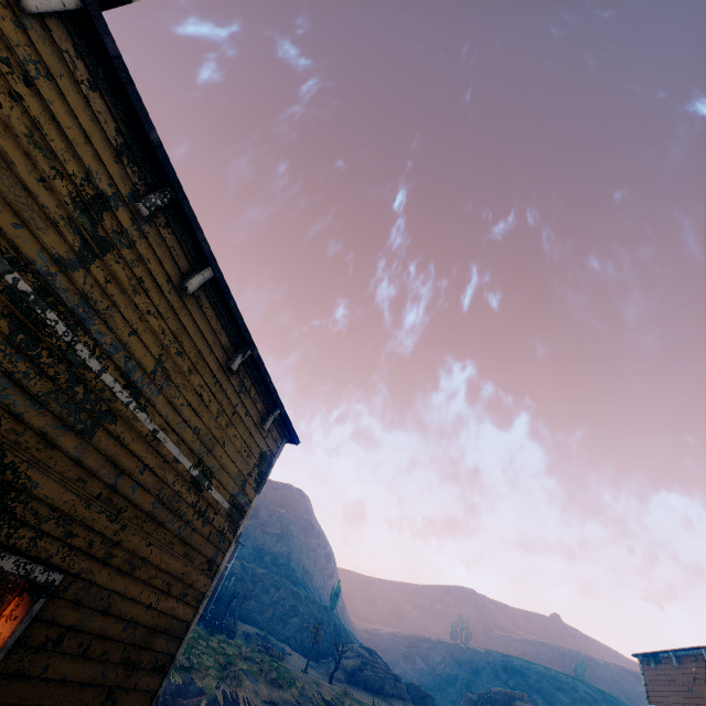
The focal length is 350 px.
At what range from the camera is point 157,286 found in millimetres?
4598

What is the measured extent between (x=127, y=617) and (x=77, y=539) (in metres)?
1.59

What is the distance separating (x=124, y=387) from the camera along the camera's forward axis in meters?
4.29

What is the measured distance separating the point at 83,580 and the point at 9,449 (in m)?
1.92

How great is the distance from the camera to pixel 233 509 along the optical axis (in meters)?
6.66

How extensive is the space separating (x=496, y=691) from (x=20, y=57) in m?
62.2

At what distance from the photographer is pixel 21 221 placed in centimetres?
318

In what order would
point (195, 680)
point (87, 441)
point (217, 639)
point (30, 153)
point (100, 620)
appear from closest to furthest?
1. point (30, 153)
2. point (87, 441)
3. point (100, 620)
4. point (195, 680)
5. point (217, 639)

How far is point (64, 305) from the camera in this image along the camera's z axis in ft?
11.7

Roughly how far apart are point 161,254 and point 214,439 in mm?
3079

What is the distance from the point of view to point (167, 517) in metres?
5.16

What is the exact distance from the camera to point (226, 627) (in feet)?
109

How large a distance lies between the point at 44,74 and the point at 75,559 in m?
4.93

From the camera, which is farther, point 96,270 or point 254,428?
point 254,428

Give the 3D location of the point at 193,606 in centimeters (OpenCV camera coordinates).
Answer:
(-267, 423, 590)

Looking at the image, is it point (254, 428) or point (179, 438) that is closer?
point (179, 438)

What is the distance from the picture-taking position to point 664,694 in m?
17.6

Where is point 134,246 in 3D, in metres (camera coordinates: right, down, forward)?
(-2.62, -1.28, 4.23)

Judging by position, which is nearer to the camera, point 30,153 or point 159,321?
point 30,153

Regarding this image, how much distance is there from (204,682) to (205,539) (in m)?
19.9

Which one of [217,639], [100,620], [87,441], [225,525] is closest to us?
[87,441]

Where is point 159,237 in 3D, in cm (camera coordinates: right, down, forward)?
(-250, -149, 455)

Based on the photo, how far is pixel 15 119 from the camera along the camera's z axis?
3.07m
